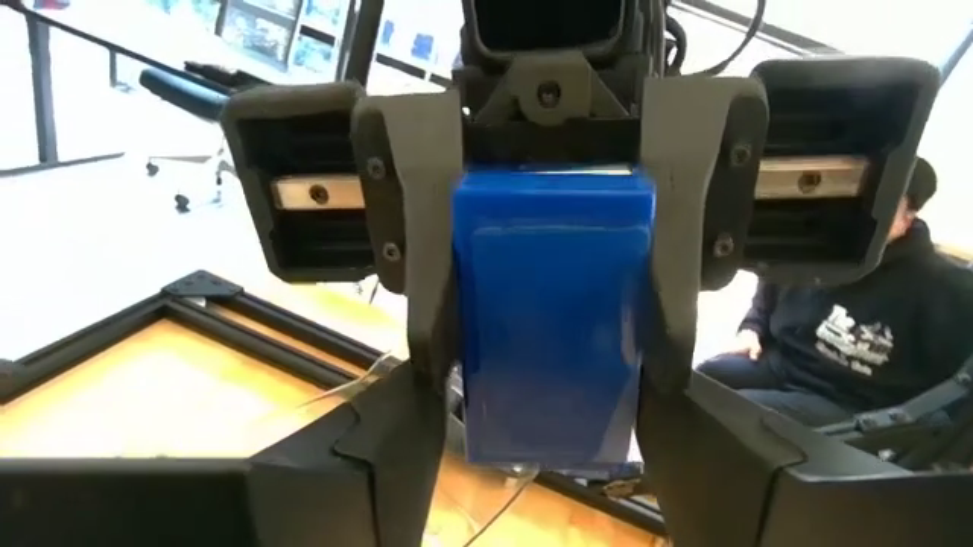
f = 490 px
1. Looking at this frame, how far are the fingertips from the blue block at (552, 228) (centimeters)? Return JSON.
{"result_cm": 3.8}
